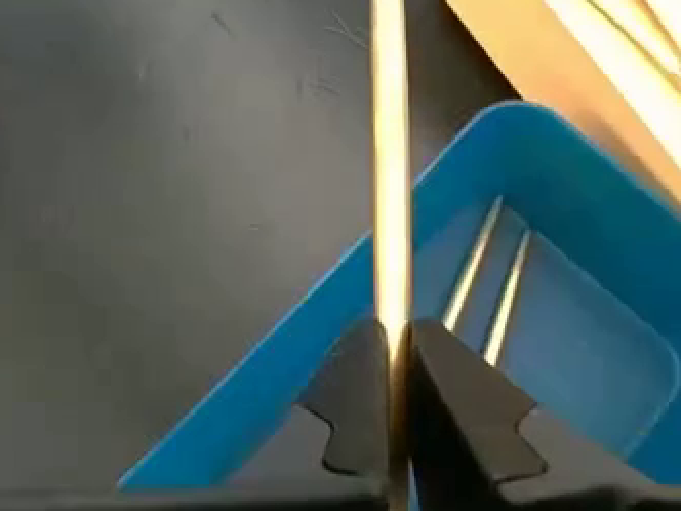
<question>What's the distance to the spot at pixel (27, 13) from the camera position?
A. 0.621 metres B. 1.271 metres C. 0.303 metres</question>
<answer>C</answer>
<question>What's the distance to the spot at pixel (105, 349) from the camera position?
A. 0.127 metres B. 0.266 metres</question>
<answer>B</answer>
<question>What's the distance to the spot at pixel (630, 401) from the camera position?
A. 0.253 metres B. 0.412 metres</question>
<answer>A</answer>
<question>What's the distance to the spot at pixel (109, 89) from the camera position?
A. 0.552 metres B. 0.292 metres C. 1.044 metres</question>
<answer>B</answer>
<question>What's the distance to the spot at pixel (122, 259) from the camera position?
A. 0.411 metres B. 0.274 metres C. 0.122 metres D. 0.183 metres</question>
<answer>B</answer>
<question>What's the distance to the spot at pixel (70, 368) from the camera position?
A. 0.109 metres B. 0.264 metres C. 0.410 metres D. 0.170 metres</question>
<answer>B</answer>
